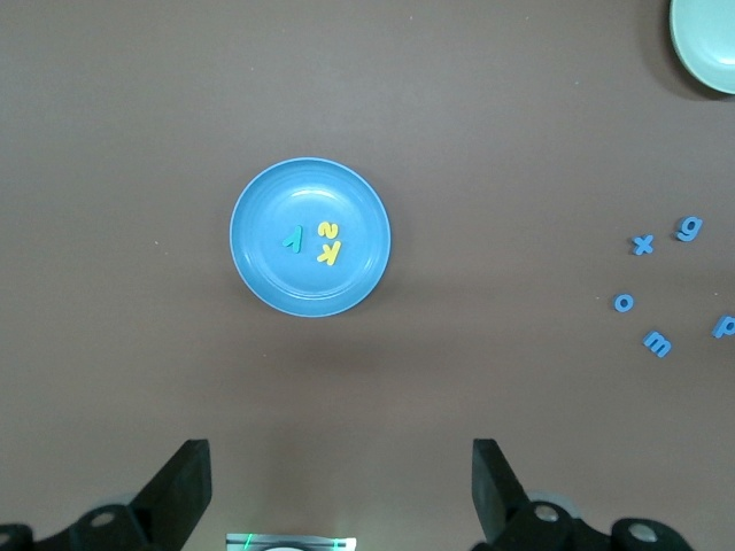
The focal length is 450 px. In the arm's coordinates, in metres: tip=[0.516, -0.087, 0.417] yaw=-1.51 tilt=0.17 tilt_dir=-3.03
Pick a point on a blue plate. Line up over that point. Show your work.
Blue plate: at (306, 288)
Going straight down, the gripper lands at: (360, 247)
Offset right in the picture ≈ -0.071 m
Offset up in the picture ≈ -0.053 m
Picture right, in the arm's axes = (cos(yaw), sin(yaw)) = (cos(-1.51), sin(-1.51)) = (0.061, -0.998)
Picture up, in the arm's axes = (-sin(yaw), cos(yaw)) = (0.998, 0.061)
Move = offset right × picture right + offset up × picture up = -0.071 × (0.061, -0.998) + (-0.053) × (0.998, 0.061) = (-0.057, 0.068) m
Target = tip + move = (0.516, -0.087) + (-0.057, 0.068) = (0.459, -0.019) m
Distance to move = √((-0.057)² + 0.068²) = 0.089 m
Lined up to begin with (within 0.02 m)? 0.089 ≥ 0.02, so no
